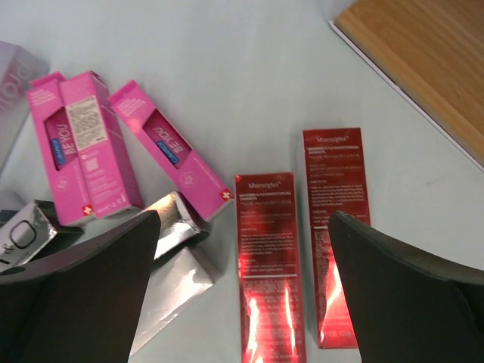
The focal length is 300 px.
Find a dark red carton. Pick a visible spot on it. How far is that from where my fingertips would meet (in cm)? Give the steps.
Where the fingertips would meet: pixel (242, 217), depth ≈ 14.9 cm
Dark red carton: pixel (269, 268), depth ≈ 26.0 cm
Forward = object depth - fingertip depth = 26.0 - 14.9 = 11.1 cm
Right of the fingertips ≈ 2.3 cm
Down from the fingertips ≈ 5.8 cm
Total distance = √(forward² + right² + down²) = √(11.1² + 2.3² + 5.8²) = 12.7 cm
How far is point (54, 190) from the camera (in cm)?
29.8
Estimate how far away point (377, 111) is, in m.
0.320
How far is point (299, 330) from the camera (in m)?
0.249
